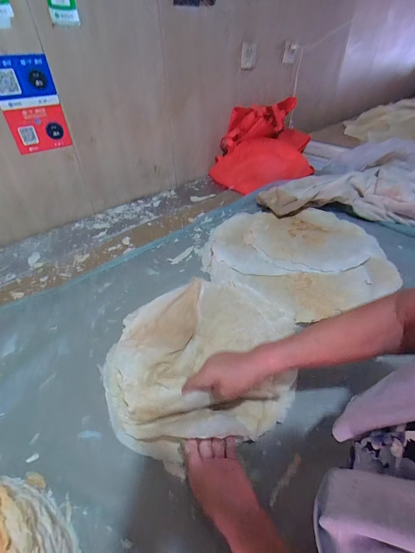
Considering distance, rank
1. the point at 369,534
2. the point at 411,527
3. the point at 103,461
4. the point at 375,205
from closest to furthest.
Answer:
1. the point at 411,527
2. the point at 369,534
3. the point at 103,461
4. the point at 375,205

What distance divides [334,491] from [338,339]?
18.2cm

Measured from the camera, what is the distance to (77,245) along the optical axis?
93.6 centimetres

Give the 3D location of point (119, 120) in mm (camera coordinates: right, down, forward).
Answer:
(-326, -579, 1028)

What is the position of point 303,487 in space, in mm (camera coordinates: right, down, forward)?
(142, 311, 407)

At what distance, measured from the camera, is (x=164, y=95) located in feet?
4.144

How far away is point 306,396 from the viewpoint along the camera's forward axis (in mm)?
500

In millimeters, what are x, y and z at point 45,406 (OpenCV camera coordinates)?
(-301, 241, 514)

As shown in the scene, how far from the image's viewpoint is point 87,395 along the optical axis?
20.70 inches

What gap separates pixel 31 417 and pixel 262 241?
2.227ft

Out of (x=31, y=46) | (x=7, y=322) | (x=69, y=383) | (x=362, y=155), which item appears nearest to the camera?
(x=69, y=383)

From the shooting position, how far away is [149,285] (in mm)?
778

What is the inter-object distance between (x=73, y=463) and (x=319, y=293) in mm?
592

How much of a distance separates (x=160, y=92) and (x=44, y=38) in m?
0.542

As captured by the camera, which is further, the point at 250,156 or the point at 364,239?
the point at 250,156

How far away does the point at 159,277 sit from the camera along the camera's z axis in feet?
2.610

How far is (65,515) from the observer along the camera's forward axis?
0.392 m

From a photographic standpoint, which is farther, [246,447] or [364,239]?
[364,239]

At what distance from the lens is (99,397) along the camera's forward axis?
20.40 inches

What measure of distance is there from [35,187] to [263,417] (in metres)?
1.006

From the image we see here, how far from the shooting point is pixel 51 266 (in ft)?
2.755

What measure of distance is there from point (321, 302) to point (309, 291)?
0.042 meters

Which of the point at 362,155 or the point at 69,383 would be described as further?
the point at 362,155
